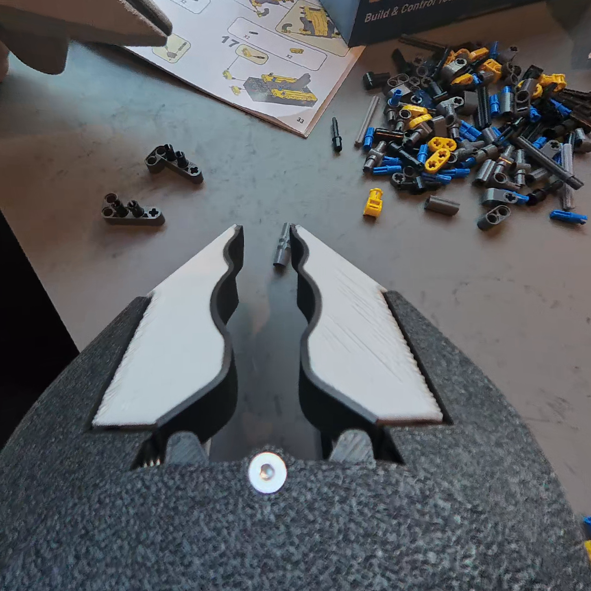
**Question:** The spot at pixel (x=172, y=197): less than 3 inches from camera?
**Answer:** no

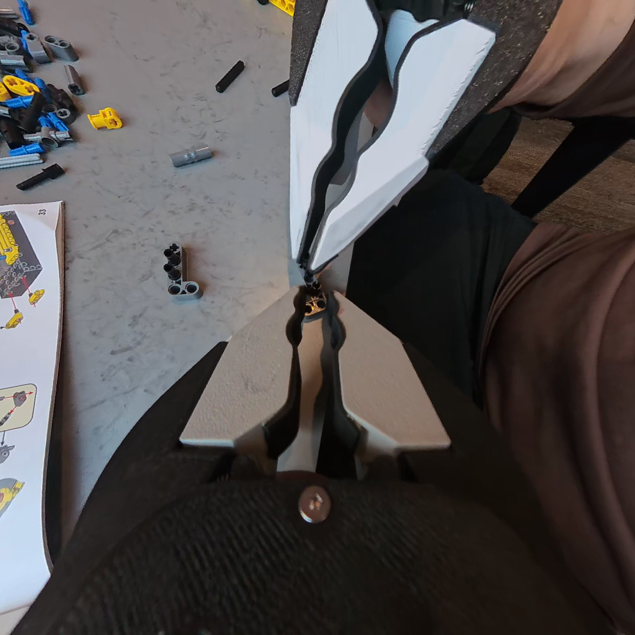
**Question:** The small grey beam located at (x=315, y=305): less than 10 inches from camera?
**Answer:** yes

